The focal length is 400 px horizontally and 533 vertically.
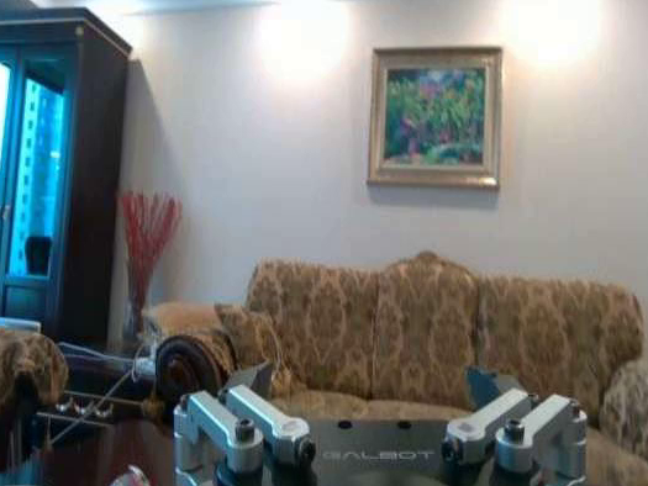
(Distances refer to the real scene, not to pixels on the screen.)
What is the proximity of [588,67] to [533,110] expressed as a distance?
34.6 centimetres

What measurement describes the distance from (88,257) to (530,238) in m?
2.729

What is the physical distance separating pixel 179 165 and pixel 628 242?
277.2cm

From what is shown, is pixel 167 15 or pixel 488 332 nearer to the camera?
pixel 488 332

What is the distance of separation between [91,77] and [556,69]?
2.845 m

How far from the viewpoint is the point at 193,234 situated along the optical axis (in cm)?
272.0

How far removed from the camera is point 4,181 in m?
2.561

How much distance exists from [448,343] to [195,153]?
1.890 m

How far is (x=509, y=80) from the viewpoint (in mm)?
2309

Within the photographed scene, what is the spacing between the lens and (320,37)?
262.1 cm

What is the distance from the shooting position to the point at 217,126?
9.006 ft

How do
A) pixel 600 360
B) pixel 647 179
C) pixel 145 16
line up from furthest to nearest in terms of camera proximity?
pixel 145 16 > pixel 647 179 > pixel 600 360

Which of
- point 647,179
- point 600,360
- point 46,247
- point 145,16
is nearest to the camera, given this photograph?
point 600,360

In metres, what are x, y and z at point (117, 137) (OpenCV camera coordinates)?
(-1.426, -0.550, 2.827)

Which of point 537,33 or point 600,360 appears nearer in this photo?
point 600,360

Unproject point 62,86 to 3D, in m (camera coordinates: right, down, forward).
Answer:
(-1.624, -0.728, 2.546)

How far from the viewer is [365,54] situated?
253.5 centimetres

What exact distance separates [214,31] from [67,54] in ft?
2.960

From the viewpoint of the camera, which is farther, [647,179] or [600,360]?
[647,179]

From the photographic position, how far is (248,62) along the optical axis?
273.0cm

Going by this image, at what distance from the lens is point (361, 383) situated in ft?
6.579

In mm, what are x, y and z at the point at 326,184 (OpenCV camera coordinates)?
(16, -281, 2528)

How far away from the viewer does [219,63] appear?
2784mm
